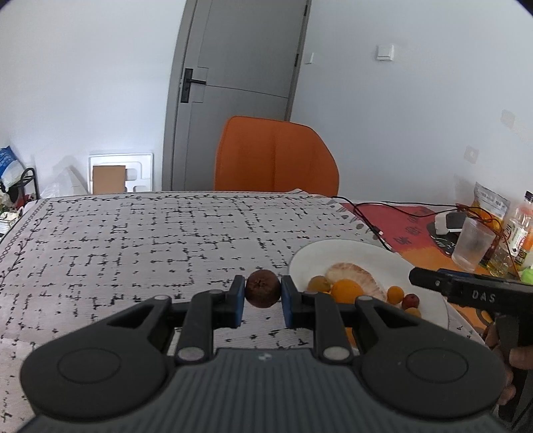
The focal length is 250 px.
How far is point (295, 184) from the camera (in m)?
0.872
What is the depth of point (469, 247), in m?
0.396
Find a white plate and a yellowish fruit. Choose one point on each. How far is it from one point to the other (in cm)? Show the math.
White plate: pixel (373, 256), depth ≈ 32.9 cm
Yellowish fruit: pixel (319, 284), depth ≈ 26.1 cm
Difference in the image plane ≈ 9.8 cm
Depth difference = 32.9 − 26.1 = 6.8 cm
Distance = √(difference in the image plane² + depth difference²) = √(9.8² + 6.8²) = 11.9 cm
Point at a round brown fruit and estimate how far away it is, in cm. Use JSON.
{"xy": [262, 288], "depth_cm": 13.1}
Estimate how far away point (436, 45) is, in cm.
60.9
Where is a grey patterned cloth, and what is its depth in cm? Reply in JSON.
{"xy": [133, 240], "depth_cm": 31.1}
